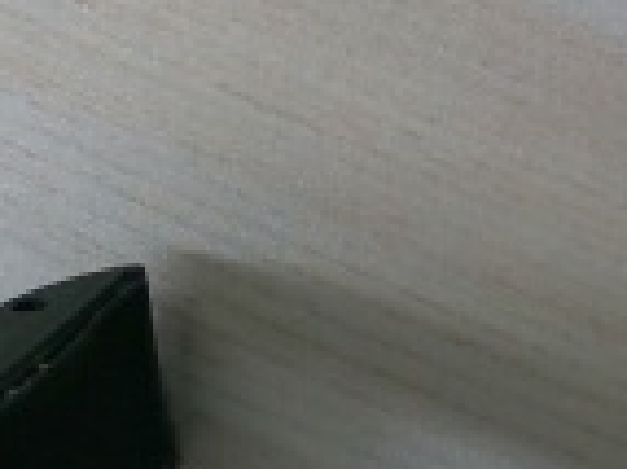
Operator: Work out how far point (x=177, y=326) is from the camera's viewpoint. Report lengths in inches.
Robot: Approx. 4.0 inches
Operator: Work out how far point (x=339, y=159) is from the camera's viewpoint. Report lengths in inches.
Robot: Approx. 3.8 inches
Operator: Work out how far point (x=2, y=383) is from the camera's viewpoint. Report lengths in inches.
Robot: Approx. 2.8 inches
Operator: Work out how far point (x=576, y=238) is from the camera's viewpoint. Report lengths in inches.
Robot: Approx. 3.6 inches
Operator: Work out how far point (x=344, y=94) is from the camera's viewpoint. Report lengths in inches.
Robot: Approx. 3.7 inches
